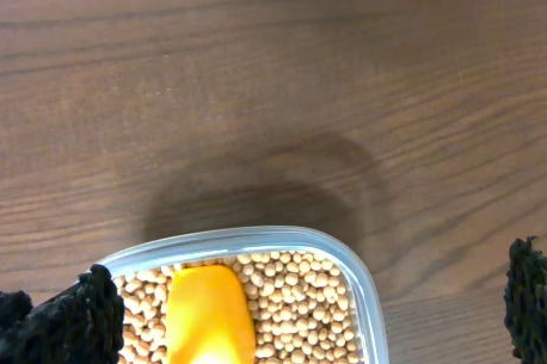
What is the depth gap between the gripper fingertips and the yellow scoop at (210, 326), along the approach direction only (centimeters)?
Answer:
5.8
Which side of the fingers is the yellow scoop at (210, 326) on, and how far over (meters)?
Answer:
0.042 to the left
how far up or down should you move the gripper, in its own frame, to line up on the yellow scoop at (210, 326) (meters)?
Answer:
0.075 down
